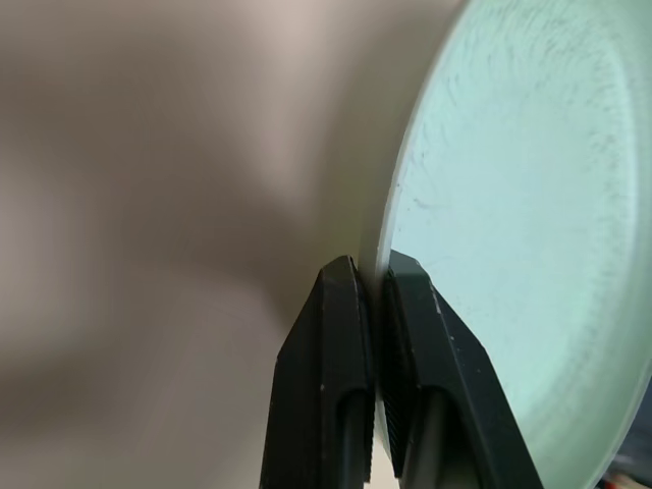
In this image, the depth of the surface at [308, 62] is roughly 11.1 cm.
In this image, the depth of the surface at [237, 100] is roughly 10.0 cm.
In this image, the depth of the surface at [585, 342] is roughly 17.6 cm.
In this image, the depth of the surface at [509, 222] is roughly 13.7 cm.
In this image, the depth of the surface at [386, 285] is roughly 7.7 cm.
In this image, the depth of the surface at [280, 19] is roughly 10.6 cm.
